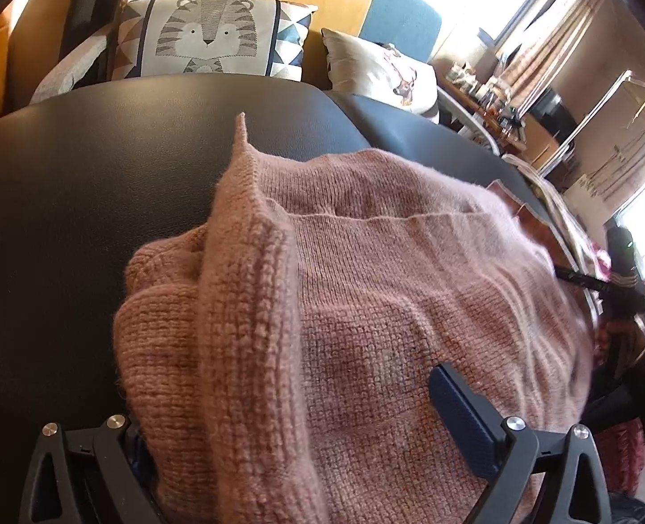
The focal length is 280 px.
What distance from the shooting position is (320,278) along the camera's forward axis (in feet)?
0.410

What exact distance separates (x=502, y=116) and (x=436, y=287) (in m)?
1.551

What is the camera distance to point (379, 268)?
0.141 metres

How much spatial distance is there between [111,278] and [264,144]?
160mm

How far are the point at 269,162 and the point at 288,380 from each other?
141mm

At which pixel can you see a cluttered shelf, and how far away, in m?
(491,99), 1.081 m

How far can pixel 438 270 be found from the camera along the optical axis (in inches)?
5.97

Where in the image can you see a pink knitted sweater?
[366, 309]

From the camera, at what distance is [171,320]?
0.074m

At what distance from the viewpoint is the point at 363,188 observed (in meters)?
0.171

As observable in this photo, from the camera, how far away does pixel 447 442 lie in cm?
9.2

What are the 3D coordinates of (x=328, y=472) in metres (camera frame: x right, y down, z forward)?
(0.003, 0.076, 0.078)

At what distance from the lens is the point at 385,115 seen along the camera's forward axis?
0.363 metres

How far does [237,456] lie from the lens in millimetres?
51

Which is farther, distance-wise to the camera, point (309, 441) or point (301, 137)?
point (301, 137)

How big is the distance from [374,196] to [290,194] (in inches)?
2.19

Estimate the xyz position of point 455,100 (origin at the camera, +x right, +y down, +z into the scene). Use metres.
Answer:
(0.718, -0.883, 1.164)

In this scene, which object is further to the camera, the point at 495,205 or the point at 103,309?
the point at 495,205

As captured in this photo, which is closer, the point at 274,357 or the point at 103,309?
the point at 274,357
